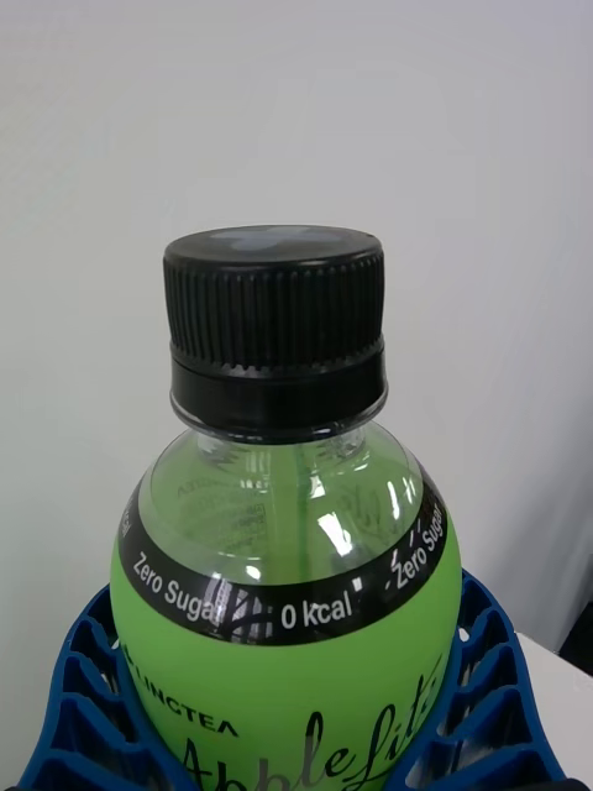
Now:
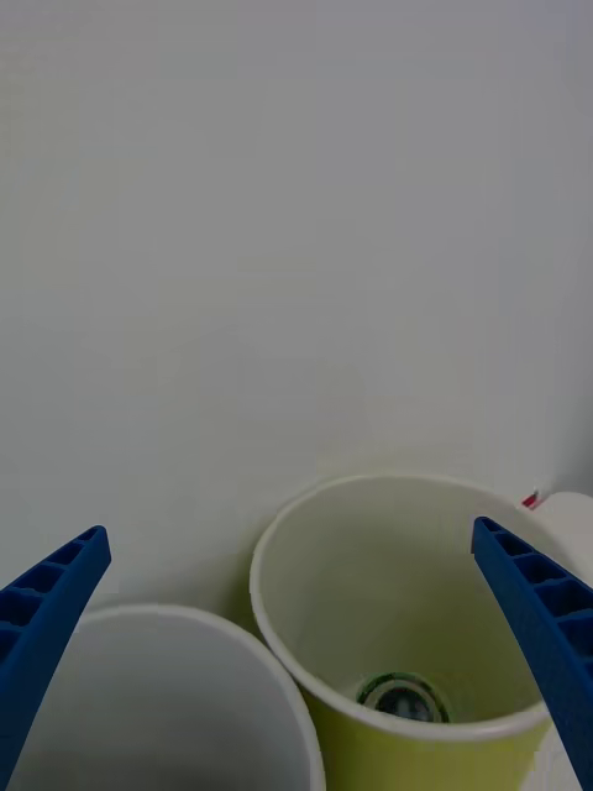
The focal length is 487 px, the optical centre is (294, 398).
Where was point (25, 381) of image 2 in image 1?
out of view
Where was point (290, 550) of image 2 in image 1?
out of view
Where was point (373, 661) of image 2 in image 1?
out of view
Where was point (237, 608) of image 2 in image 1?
out of view
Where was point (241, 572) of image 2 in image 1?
out of view
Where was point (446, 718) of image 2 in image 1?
out of view
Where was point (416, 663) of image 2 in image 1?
out of view
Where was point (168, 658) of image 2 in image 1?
out of view
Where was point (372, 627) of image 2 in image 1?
out of view
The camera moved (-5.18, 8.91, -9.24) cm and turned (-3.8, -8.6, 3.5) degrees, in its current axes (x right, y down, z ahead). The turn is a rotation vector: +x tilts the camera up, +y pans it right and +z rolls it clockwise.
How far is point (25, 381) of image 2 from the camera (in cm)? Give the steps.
In image 1: out of view, so can't triangulate
Estimated depth: about 23.1 cm
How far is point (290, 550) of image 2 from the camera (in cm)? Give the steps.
In image 1: out of view, so can't triangulate
Estimated depth: about 35.7 cm
